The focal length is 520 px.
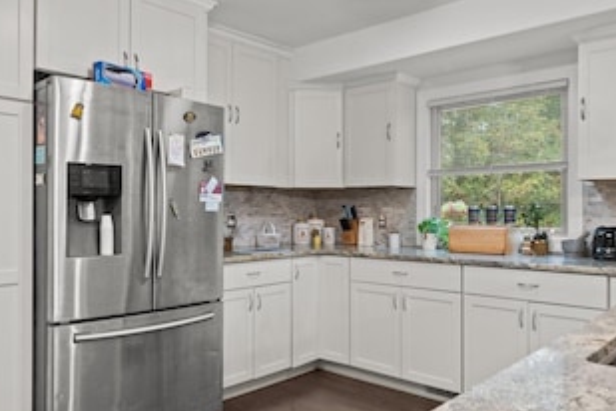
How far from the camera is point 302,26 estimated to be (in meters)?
3.70

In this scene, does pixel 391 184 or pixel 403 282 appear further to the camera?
pixel 391 184

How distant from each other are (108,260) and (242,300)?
1.05 meters

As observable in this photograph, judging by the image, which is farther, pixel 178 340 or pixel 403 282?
pixel 403 282

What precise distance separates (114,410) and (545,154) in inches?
121

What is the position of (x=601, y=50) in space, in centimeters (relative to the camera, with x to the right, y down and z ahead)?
(167, -87, 295)

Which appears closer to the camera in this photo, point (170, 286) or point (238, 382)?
point (170, 286)

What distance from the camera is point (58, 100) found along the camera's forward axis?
2.36m

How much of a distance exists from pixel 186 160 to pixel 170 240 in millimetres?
433

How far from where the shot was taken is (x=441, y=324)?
3202mm

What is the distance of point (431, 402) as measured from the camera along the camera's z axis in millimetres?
3238

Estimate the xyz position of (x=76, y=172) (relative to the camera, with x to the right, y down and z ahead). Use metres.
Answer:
(-1.05, -0.15, 2.42)

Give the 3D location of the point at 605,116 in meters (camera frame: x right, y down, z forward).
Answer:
(1.69, -0.50, 2.95)

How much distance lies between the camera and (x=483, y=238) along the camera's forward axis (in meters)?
3.41

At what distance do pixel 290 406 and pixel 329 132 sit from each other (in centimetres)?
210

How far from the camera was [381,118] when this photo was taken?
13.2 feet

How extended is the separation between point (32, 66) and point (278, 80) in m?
1.94

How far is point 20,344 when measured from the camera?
7.92 feet

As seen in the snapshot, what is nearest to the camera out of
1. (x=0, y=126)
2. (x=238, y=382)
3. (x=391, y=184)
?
(x=0, y=126)

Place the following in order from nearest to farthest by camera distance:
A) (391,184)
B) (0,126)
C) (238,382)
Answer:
(0,126)
(238,382)
(391,184)

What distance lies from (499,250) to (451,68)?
1.39m

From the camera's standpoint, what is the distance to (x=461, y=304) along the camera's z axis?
3.12 meters

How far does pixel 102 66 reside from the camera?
8.53 feet
